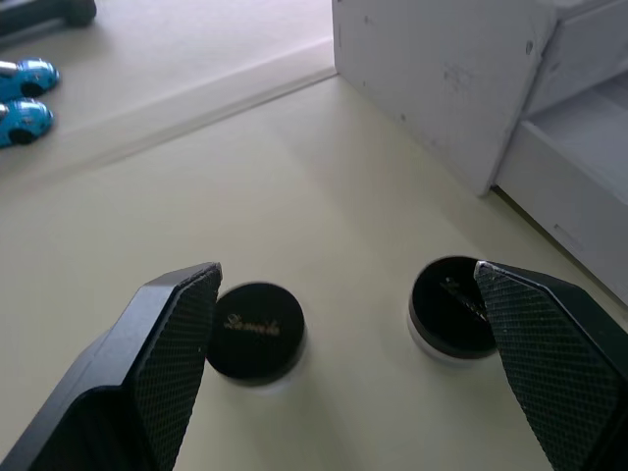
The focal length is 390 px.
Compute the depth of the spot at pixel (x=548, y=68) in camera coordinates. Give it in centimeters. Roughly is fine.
18 centimeters
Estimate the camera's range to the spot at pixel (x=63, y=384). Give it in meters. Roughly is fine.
0.06 meters
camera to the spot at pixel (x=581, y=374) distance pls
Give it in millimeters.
64 millimeters
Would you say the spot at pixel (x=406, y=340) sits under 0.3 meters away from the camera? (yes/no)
Yes
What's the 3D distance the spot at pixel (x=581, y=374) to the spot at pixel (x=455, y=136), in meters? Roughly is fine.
0.21 meters
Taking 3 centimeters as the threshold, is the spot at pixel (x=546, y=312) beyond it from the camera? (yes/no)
Yes
